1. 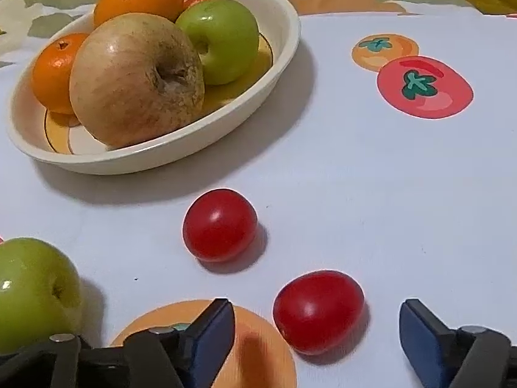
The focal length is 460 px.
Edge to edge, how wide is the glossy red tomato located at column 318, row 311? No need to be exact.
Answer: 3 cm
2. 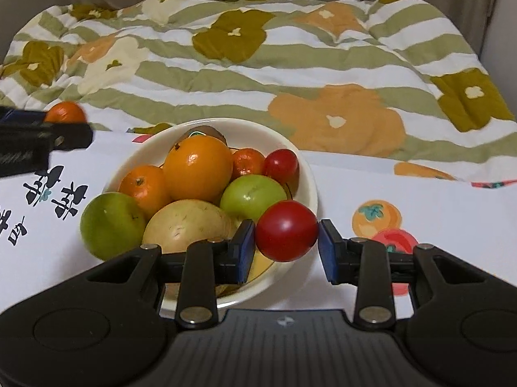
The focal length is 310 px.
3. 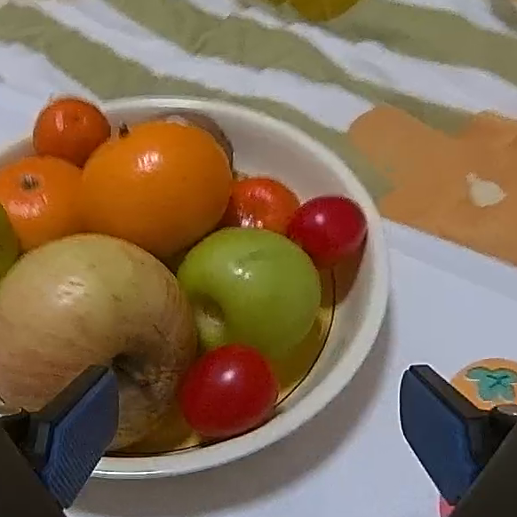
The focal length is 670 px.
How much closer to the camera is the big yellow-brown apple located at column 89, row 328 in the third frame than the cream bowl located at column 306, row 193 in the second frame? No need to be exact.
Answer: 6 cm
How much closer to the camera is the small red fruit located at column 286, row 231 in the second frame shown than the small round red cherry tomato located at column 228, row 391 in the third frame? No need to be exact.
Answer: 8 cm
